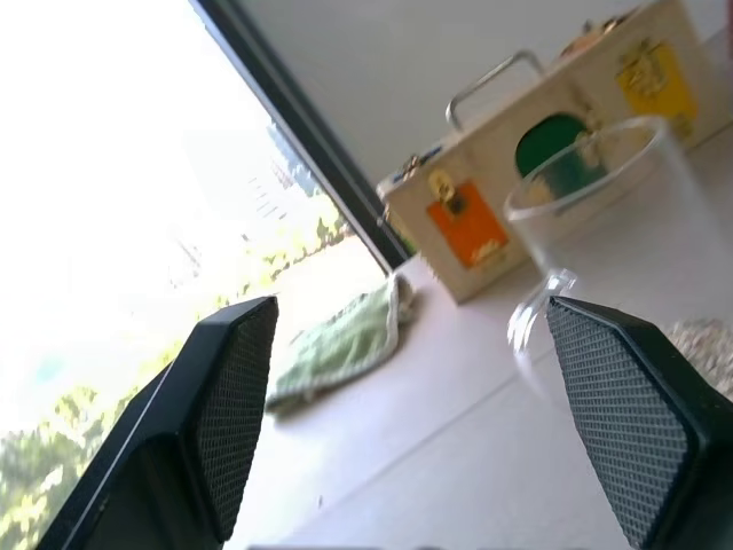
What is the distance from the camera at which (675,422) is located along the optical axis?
0.061 m

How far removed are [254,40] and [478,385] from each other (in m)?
0.739

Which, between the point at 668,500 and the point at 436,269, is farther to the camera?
the point at 436,269

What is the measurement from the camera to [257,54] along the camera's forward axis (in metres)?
0.793

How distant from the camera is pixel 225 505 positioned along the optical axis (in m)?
0.071

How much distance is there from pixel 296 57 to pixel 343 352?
0.565 meters

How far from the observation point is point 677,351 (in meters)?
0.070

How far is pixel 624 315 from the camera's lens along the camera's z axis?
0.081 metres

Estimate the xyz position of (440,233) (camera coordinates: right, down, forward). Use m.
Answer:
(0.069, -0.041, 0.422)

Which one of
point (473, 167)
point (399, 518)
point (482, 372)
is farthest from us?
point (473, 167)

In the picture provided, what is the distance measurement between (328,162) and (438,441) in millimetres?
639

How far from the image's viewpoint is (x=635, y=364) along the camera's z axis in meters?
0.070

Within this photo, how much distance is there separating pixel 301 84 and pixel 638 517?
838 millimetres

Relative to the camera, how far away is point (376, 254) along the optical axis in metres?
0.884

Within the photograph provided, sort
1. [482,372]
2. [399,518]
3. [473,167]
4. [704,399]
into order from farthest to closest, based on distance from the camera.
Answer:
[473,167] > [482,372] > [399,518] > [704,399]

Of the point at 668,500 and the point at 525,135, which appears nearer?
the point at 668,500

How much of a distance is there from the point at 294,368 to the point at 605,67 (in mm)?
420

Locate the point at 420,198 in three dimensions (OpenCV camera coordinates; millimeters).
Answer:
(50, -72, 412)

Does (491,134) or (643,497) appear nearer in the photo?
(643,497)

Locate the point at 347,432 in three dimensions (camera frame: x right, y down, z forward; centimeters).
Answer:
(-1.6, 13.1, 37.9)

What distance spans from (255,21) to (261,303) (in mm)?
837

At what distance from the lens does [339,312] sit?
1.864 ft

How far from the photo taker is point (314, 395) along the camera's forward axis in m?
0.486
